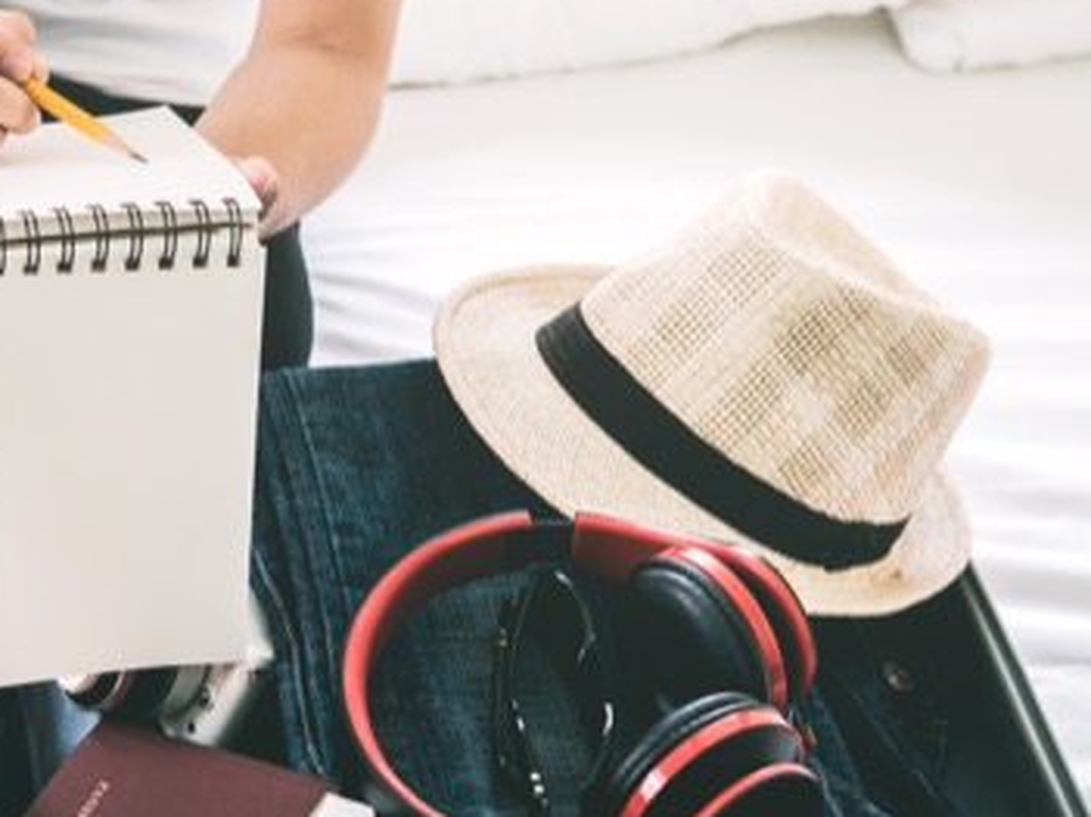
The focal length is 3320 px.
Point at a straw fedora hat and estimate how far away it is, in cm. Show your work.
Position in the image: (735, 392)
Endpoints: (442, 312), (940, 448)
Apparent span = √((940 − 442)² + (448 − 312)²) = 516 px
Physical span ≈ 22.5 cm
Distance from the camera = focal length × physical span ÷ apparent span = 3320 × 22.5 ÷ 516 = 144.8 cm
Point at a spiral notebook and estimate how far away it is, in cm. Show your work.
Position in the image: (97, 405)
Endpoints: (91, 672), (110, 119)
Apparent span = √((110 − 91)² + (672 − 119)²) = 553 px
Physical span ≈ 21.5 cm
Distance from the camera = focal length × physical span ÷ apparent span = 3320 × 21.5 ÷ 553 = 129.1 cm
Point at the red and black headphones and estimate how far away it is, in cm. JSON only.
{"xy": [691, 694], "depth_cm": 134.0}
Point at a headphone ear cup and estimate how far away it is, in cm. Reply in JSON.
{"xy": [657, 762], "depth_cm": 127.3}
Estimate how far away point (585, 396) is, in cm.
147.4
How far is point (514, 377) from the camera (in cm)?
150.7
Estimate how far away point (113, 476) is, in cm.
129.9
